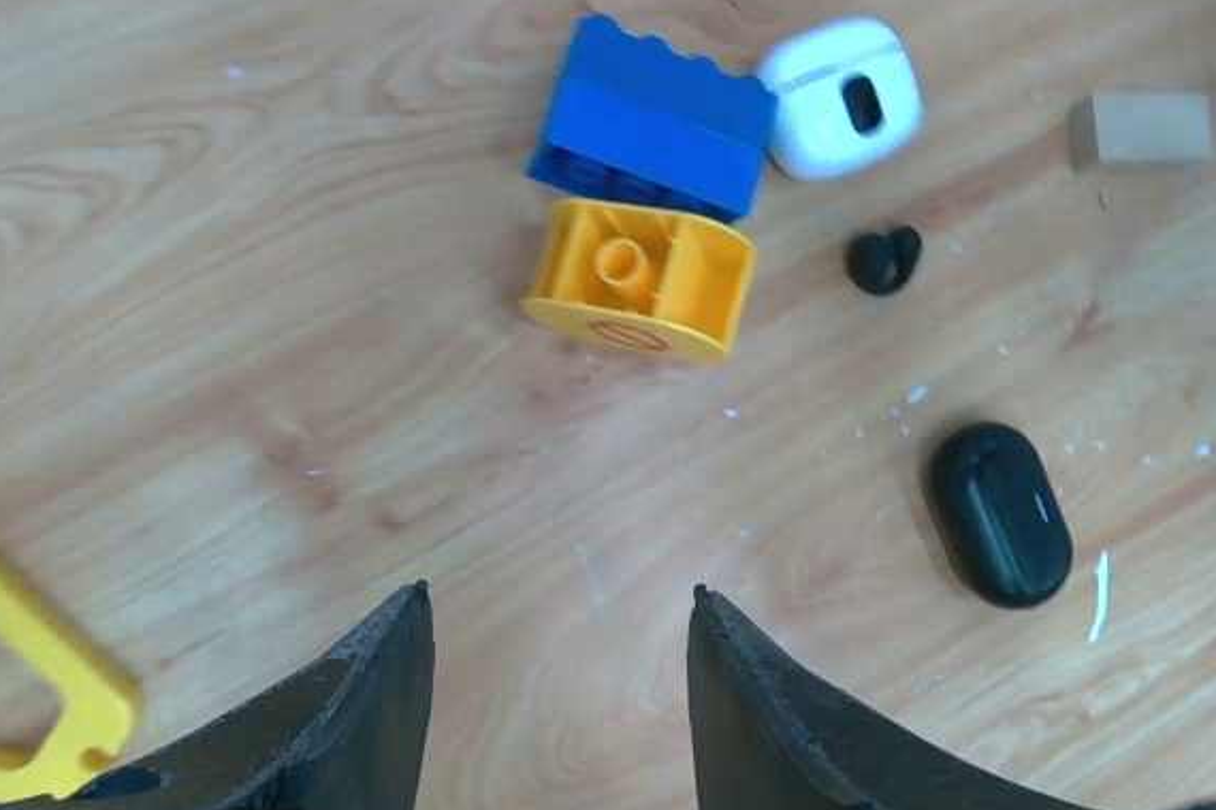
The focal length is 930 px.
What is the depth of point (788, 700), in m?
0.100
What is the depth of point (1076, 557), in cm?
33.8
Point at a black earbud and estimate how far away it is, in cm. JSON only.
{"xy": [882, 254], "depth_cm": 30.5}
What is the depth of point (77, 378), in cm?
26.2
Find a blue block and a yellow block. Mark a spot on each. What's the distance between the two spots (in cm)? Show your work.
Blue block: pixel (656, 135), depth: about 26.5 cm
Yellow block: pixel (643, 280), depth: about 25.6 cm
Difference across the image: about 4.4 cm
Depth difference = 26.5 - 25.6 = 0.9 cm
Distance = sqrt(difference across the image^2 + depth difference^2) = sqrt(4.4^2 + 0.9^2) = 4.5 cm
